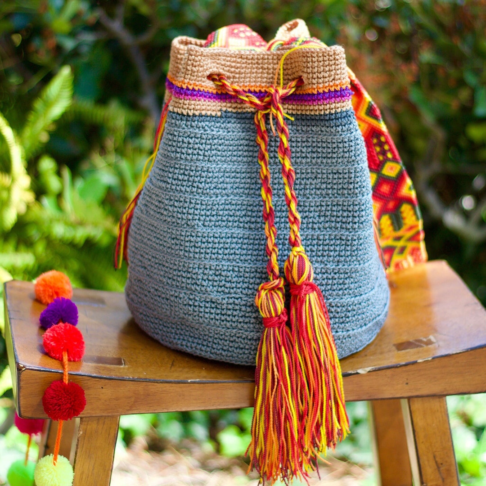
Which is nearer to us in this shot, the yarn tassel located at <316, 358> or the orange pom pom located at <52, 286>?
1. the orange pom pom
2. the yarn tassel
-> 2
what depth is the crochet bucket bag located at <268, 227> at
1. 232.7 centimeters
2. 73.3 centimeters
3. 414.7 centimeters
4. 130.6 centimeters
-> 2
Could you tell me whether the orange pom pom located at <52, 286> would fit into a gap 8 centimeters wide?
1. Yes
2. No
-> 1
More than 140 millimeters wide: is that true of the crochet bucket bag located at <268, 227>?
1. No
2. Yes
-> 2
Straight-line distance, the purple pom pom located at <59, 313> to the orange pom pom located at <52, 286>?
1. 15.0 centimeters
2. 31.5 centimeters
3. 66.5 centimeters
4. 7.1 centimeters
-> 4
